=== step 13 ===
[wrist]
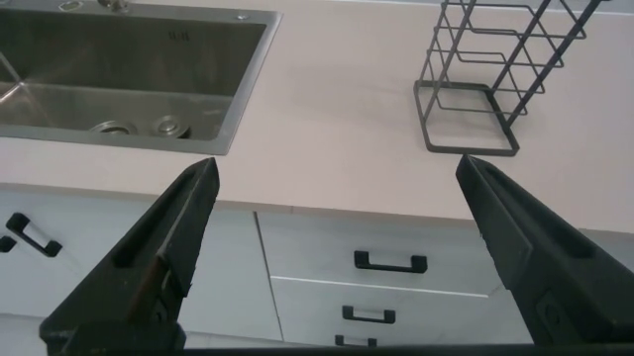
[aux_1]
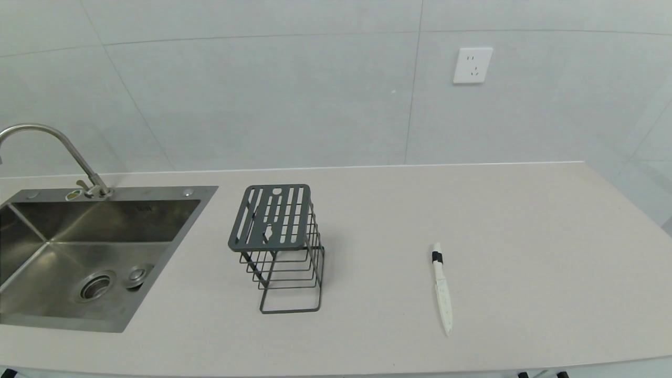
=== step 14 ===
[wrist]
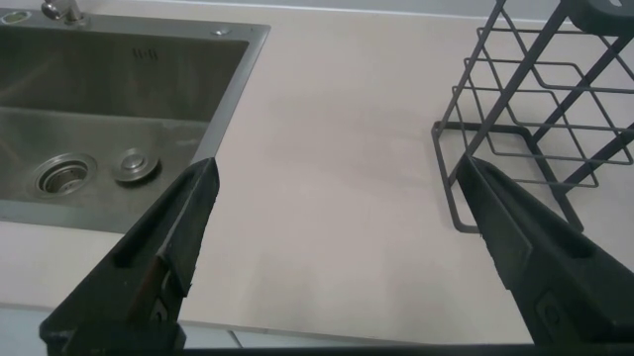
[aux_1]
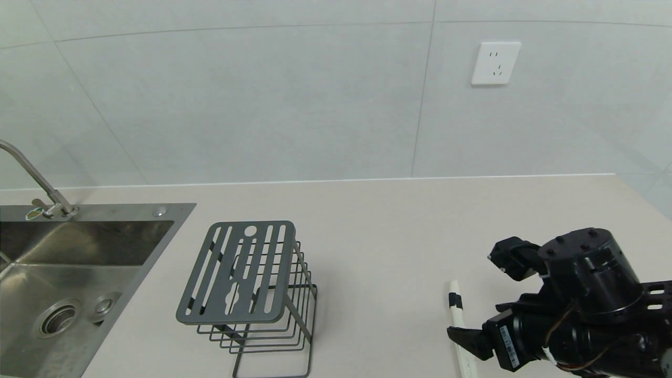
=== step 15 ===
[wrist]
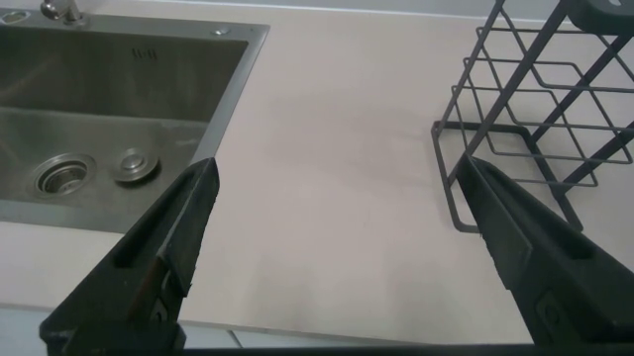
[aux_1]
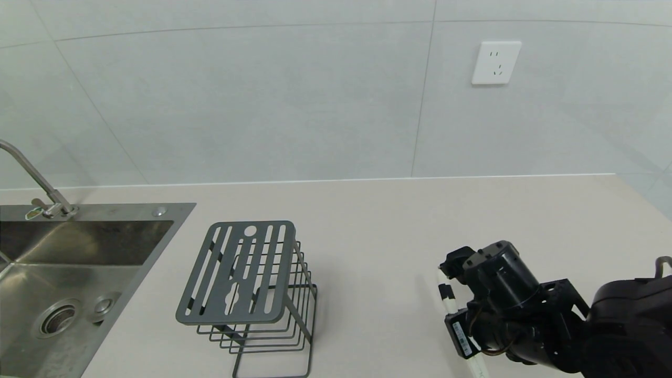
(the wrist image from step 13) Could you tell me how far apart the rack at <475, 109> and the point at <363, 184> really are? about 0.249 metres
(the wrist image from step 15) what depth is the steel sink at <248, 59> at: about 0.518 metres
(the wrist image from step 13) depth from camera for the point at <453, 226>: about 0.379 metres
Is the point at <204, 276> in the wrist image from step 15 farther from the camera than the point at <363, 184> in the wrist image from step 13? no
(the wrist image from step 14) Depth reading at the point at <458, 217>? about 0.326 metres
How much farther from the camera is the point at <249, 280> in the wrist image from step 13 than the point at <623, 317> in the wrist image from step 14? 0.539 metres
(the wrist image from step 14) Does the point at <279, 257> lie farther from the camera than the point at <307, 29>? no
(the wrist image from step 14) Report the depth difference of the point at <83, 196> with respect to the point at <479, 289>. about 0.288 metres
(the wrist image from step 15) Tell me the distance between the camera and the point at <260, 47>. about 0.544 metres
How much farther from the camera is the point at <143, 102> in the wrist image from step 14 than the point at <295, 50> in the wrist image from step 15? 0.118 metres
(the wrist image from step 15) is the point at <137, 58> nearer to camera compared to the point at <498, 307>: no
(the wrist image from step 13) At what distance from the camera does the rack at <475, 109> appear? about 0.504 metres
